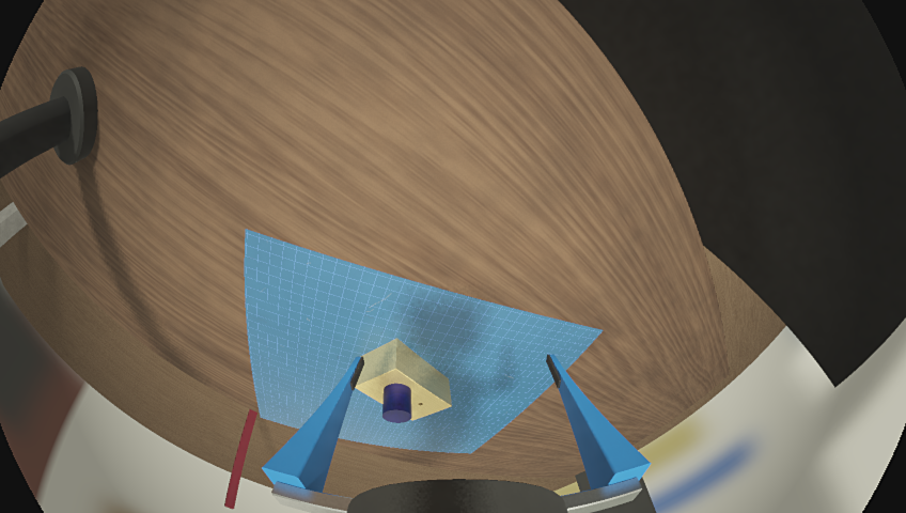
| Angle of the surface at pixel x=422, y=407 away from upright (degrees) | 90 |
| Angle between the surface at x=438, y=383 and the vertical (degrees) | 0 |
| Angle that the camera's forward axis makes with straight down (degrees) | 33 |
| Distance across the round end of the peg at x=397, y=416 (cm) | 2.5 |
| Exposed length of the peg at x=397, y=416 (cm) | 2.6 |
